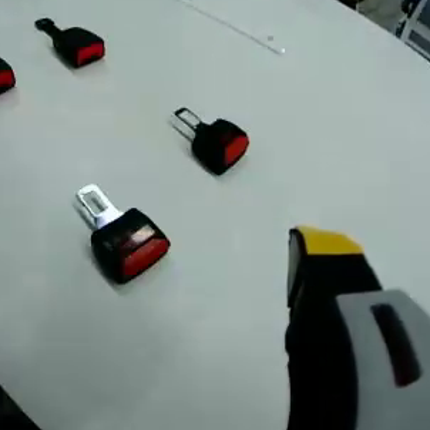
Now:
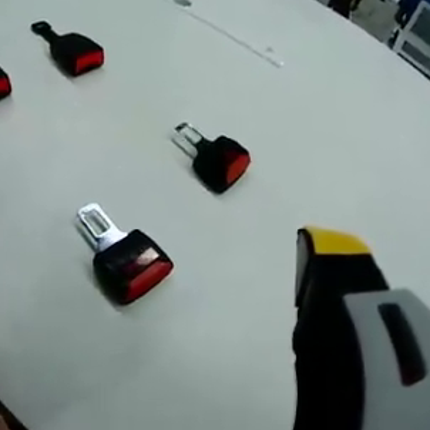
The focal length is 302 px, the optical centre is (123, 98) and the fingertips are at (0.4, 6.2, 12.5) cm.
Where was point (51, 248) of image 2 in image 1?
[53, 231]
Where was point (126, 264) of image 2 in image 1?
[122, 241]
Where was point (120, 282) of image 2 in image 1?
[116, 260]
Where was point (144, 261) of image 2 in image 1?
[140, 238]
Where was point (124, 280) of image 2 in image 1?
[120, 257]
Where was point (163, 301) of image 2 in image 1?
[159, 278]
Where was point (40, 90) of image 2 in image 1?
[44, 81]
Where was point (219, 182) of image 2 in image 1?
[218, 164]
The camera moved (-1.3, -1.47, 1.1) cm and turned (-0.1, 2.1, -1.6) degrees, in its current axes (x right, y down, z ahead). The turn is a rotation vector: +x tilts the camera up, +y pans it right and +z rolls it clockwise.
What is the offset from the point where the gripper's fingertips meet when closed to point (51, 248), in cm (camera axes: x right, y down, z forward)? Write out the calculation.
Same point in image 1: (53, 231)
Lens distortion: too large to triangulate
Depth ≈ 22.1 cm
Right of the camera ≈ -5.9 cm
Down from the camera ≈ 12.3 cm
From the fingertips = (right, down, depth) − fingertips = (-5.9, 12.3, 22.1) − (0.4, 6.2, 12.5) = (-6.3, 6.1, 9.6) cm
Between the fingers? no
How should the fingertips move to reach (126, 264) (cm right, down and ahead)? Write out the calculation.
Same point in image 1: (122, 241)
Lens distortion: too large to triangulate
Depth ≈ 19.6 cm
Right of the camera ≈ 0.2 cm
Down from the camera ≈ 12.0 cm
From the fingertips = (right, down, depth) − fingertips = (0.2, 12.0, 19.6) − (0.4, 6.2, 12.5) = (-0.2, 5.8, 7.1) cm
Between the fingers? no
